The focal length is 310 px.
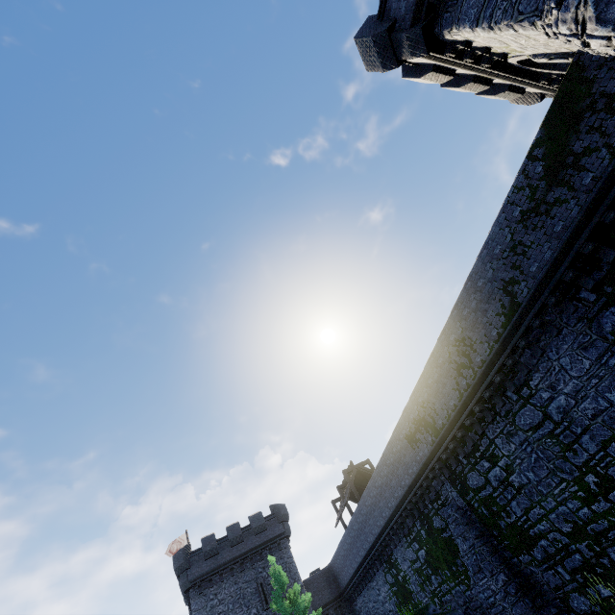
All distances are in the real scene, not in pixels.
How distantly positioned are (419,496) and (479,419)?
805cm

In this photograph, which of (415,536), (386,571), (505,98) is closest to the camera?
(505,98)

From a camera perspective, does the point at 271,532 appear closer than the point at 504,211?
No

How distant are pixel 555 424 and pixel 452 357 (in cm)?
445

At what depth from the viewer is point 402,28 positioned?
1070 cm

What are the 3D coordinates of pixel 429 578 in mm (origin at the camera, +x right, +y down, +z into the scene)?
(7739, 17284, 19578)

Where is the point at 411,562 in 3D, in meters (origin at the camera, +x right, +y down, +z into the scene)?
(7.09, 17.36, 20.92)

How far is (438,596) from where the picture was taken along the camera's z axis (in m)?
19.0

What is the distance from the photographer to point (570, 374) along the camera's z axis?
11.0 metres

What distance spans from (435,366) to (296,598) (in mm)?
21249

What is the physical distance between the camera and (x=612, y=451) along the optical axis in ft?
33.5

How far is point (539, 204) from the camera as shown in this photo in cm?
1054

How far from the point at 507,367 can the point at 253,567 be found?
3222 cm

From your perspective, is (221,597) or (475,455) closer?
(475,455)

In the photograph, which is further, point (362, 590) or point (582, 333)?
point (362, 590)

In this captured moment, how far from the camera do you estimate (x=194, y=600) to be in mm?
28031

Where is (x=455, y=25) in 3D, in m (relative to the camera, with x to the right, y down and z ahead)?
(4.64, -8.81, 9.60)

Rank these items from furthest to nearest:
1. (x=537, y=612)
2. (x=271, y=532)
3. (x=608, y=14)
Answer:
1. (x=271, y=532)
2. (x=537, y=612)
3. (x=608, y=14)

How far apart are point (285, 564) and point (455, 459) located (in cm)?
2527

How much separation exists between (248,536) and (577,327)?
35242 mm

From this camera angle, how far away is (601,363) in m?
10.1

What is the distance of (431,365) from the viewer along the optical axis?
15953 mm

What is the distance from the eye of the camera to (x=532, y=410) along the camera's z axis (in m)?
12.3
